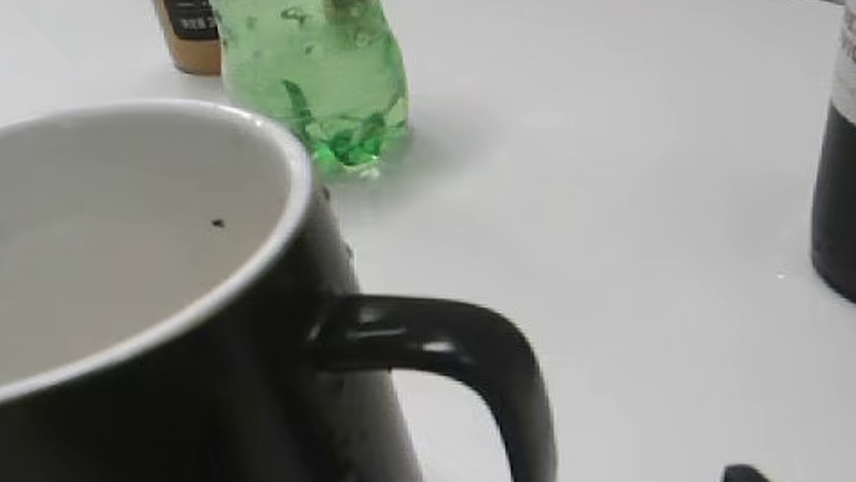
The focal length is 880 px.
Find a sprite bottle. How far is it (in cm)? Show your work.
Position in the image: (312, 56)
Edges: (225, 78), (394, 39)
Size in the image = sqrt((394 - 225)^2 + (78 - 39)^2) = 173 px
Real size ≈ 5.6 cm
Distance from the camera = focal length * real size / size in the image = 880 * 5.6 / 173 = 28.5 cm
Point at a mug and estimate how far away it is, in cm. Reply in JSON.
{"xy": [182, 358], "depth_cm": 10.3}
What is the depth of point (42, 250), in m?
0.153
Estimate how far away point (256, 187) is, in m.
0.146
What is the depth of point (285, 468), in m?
0.120
